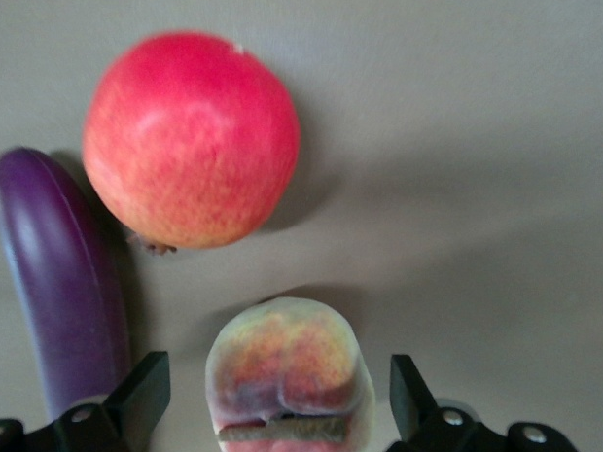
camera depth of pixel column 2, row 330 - 21 cm
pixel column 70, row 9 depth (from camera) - 17 cm
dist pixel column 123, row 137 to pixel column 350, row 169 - 10 cm
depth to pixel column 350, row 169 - 18 cm
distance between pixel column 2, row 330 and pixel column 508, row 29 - 30 cm
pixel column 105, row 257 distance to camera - 18 cm
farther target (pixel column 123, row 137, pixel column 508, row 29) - pixel column 508, row 29
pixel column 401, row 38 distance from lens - 17 cm
